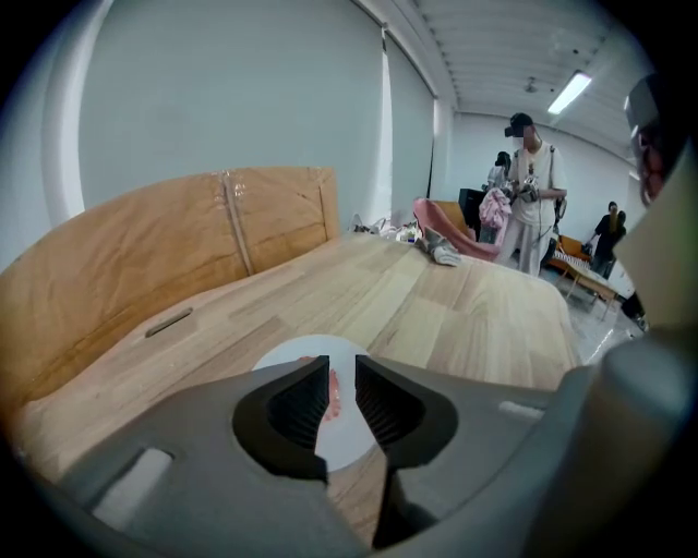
### Roughly how far is the surface at column 383, row 299 from the surface at column 435, row 136 in the actual scene in centimetres?
333.4 cm

### Which has more distance from the camera: the surface at column 228, row 157 or the surface at column 445, row 157?
the surface at column 445, row 157

### Order the surface at column 383, row 299 and the surface at column 435, row 136 by distance to the camera: which is closest?
the surface at column 383, row 299

### How far does the surface at column 319, row 337 lie from the point of view of this shot in centimetres?
21.5 cm

### The surface at column 283, row 324: less than 30 cm from camera? (Y/N)
Y

### Estimate depth: the surface at column 447, row 145. (in centimetres)
206.9 cm

